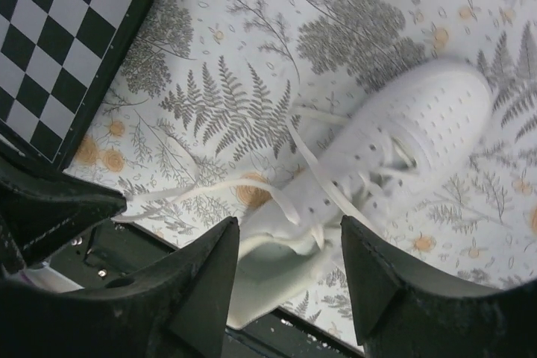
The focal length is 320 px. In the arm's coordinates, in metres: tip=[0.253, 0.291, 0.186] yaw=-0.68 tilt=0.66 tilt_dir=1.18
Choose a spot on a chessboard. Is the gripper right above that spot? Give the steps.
Chessboard: pixel (51, 44)
Where the gripper would land: (318, 176)
Gap right in the image ≈ -0.291 m
Gap up in the image ≈ 0.115 m
Image right, in the arm's axes = (cos(yaw), sin(yaw)) = (cos(-0.68), sin(-0.68)) = (0.778, -0.629)
Image up, in the arm's axes = (-sin(yaw), cos(yaw)) = (0.629, 0.778)
Move = gap right * image right + gap up * image up = -0.291 * (0.778, -0.629) + 0.115 * (0.629, 0.778) = (-0.154, 0.273) m
New position = tip + move = (0.253, 0.291) + (-0.154, 0.273) = (0.099, 0.564) m
Length of the move = sqrt((-0.154)^2 + 0.273^2) = 0.313 m
Lined up (within 0.02 m)? 0.313 >= 0.02, so no
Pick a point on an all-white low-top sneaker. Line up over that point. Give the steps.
All-white low-top sneaker: pixel (400, 147)
Where the gripper would land: (318, 176)
Gap right in the image ≈ 0.058 m
Gap up in the image ≈ 0.020 m
Image right, in the arm's axes = (cos(yaw), sin(yaw)) = (cos(-0.68), sin(-0.68)) = (0.778, -0.629)
Image up, in the arm's axes = (-sin(yaw), cos(yaw)) = (0.629, 0.778)
Move = gap right * image right + gap up * image up = 0.058 * (0.778, -0.629) + 0.020 * (0.629, 0.778) = (0.058, -0.021) m
New position = tip + move = (0.253, 0.291) + (0.058, -0.021) = (0.311, 0.270) m
Length of the move = sqrt(0.058^2 + (-0.021)^2) = 0.062 m
Lined up before the move (within 0.02 m)? 0.062 >= 0.02, so no
